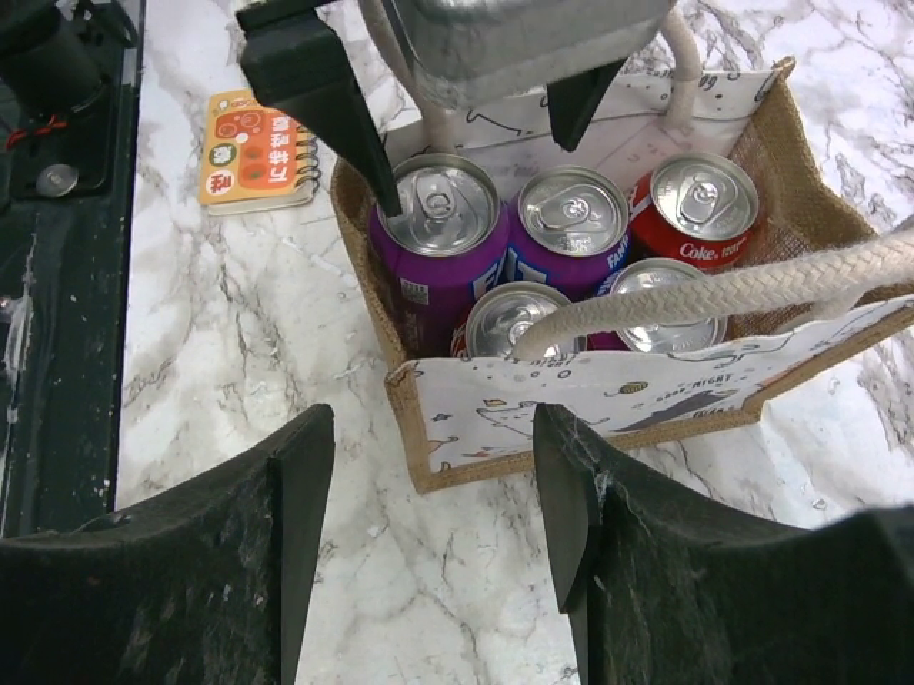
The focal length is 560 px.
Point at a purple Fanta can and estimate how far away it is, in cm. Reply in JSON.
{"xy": [439, 250], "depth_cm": 24.2}
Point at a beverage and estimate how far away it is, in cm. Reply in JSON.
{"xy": [696, 203], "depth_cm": 27.4}
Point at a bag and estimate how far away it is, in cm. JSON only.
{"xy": [464, 410], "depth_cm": 23.9}
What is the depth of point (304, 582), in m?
0.12
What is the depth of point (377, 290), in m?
0.24
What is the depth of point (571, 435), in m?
0.12
